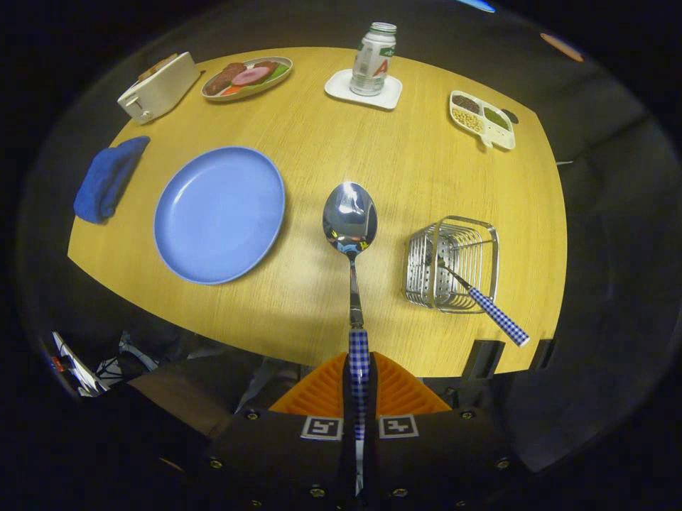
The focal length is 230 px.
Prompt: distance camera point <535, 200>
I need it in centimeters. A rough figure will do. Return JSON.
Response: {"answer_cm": 32}

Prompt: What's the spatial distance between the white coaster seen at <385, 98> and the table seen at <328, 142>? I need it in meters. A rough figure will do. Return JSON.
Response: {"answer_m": 0.16}

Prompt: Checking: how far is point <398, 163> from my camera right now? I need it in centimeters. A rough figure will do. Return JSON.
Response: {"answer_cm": 31}

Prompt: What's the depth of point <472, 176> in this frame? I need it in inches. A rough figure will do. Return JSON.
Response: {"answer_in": 13}

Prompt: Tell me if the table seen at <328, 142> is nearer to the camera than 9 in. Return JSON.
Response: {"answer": false}

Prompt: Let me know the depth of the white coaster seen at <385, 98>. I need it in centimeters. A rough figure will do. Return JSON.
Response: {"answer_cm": 32}

